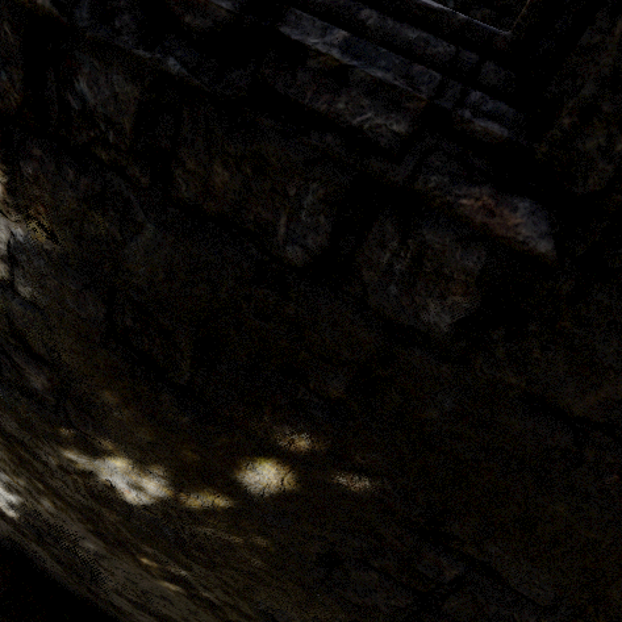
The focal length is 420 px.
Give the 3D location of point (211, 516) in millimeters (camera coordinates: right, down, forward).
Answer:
(-533, 1065, 2284)

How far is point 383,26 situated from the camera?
35.3 inches

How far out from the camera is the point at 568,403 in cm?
118

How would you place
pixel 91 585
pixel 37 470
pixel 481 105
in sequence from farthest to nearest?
pixel 91 585, pixel 37 470, pixel 481 105

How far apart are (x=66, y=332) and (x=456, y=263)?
1.63m

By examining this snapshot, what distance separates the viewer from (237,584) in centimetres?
266

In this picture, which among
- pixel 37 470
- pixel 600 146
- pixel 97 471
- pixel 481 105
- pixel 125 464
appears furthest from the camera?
pixel 37 470

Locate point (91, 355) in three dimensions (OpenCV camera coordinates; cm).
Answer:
(-98, 19, 184)

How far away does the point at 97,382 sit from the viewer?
1942mm

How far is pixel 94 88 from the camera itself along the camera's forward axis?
43.2 inches

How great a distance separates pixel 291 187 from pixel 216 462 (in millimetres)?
1396

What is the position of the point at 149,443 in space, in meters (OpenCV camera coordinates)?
(-0.80, 0.65, 2.09)

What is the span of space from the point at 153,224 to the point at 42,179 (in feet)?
1.44

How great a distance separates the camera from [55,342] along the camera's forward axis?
1882 millimetres

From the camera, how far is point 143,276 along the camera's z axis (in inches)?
56.7

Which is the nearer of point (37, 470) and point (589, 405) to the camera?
point (589, 405)

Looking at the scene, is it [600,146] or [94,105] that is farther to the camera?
[94,105]

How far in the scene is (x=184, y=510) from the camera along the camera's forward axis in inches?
93.1

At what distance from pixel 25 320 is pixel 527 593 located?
7.67 ft

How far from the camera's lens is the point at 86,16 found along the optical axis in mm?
919

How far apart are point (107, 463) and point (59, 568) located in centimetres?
257

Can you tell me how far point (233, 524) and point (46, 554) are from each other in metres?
2.89
